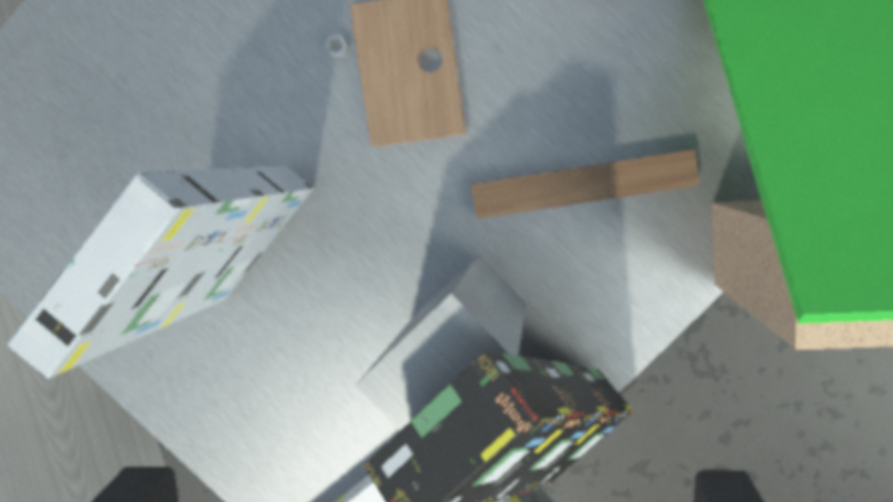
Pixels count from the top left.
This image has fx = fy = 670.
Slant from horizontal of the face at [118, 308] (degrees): 90°
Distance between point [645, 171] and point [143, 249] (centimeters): 21 centimeters
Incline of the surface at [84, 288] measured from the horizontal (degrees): 0°
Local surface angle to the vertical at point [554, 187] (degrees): 90°
